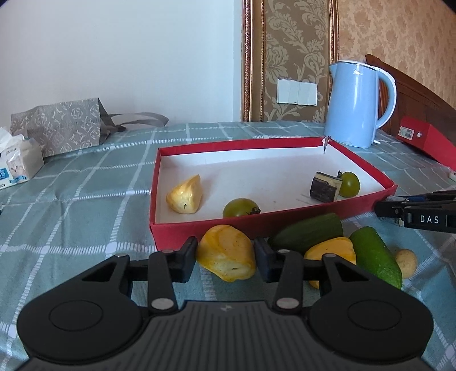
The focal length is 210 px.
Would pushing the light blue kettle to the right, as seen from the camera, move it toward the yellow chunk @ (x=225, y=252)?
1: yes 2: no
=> 2
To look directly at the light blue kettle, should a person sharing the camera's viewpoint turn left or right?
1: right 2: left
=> 1
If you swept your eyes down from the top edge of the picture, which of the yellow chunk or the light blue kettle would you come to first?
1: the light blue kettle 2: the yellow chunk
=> 1
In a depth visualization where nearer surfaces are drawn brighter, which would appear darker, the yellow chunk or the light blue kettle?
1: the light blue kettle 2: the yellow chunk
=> 1
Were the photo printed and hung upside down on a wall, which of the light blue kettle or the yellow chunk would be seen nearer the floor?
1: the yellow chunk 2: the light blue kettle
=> 2
